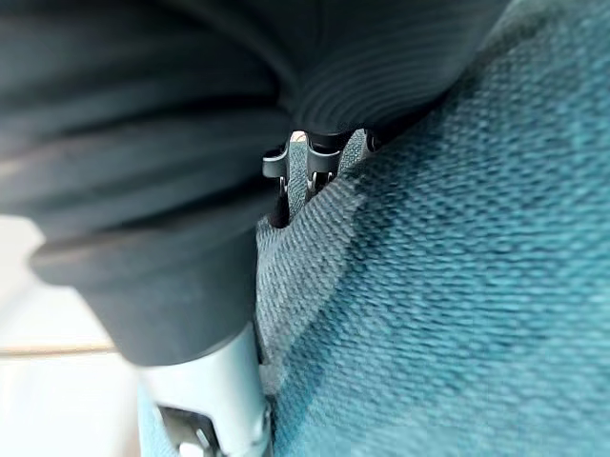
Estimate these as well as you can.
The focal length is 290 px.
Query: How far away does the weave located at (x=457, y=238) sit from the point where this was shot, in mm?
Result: 66 mm
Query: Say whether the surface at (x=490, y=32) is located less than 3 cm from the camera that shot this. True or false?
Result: false
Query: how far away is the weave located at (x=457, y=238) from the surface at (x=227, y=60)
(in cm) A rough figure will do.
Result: 6 cm
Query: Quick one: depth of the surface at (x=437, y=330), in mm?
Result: 65 mm
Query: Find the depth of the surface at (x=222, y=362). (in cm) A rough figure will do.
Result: 7 cm
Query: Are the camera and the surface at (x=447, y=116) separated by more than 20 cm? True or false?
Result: false
